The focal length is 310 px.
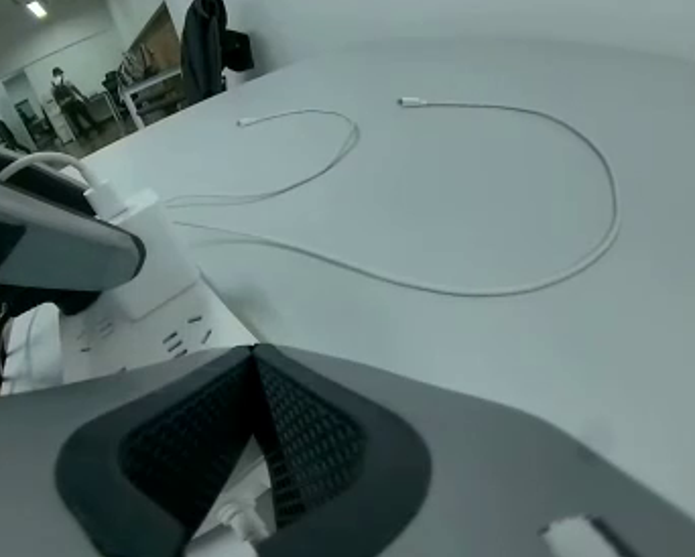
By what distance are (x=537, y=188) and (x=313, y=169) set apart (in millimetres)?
194

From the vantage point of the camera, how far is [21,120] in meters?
2.79

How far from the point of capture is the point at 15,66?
2.25 metres

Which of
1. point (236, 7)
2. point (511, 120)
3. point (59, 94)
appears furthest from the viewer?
point (59, 94)

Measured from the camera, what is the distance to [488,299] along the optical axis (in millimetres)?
168

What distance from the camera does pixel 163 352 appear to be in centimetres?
13.1

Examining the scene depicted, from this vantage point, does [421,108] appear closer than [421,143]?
No

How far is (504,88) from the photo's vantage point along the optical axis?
35.8 cm

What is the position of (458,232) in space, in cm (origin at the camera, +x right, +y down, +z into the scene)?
(7.3, -2.8, 20.3)

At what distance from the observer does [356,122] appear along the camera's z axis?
35.2cm

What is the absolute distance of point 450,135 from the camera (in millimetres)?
292

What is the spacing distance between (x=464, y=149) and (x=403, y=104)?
0.14m

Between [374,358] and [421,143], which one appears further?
[421,143]

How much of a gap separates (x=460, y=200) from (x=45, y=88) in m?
6.35

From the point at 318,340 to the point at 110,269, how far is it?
106mm

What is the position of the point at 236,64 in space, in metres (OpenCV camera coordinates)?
(-0.612, -1.271, 1.444)

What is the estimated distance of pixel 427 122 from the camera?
0.32 meters

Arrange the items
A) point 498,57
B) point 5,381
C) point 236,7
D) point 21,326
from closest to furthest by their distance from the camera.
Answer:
point 5,381
point 21,326
point 498,57
point 236,7

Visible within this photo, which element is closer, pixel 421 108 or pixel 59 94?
pixel 421 108

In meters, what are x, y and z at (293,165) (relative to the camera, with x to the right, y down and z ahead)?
(-0.053, -0.116, 0.300)

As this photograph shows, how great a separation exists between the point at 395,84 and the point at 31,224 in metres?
0.51

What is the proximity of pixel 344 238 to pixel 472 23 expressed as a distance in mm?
874

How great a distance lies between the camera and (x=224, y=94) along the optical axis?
646mm
